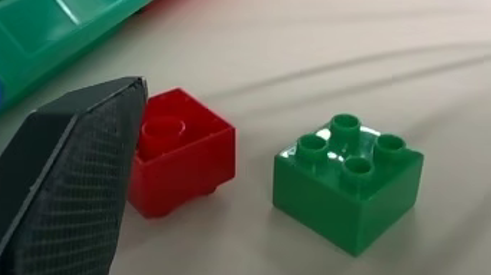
### In the photo, is the red block at (187,148) right or left of the green block at (349,178)?
a. right
b. left
b. left

### Is the green block at (349,178) too wide to go between the gripper's fingers at their full opening of 2 cm?
a. Yes
b. No
a. Yes

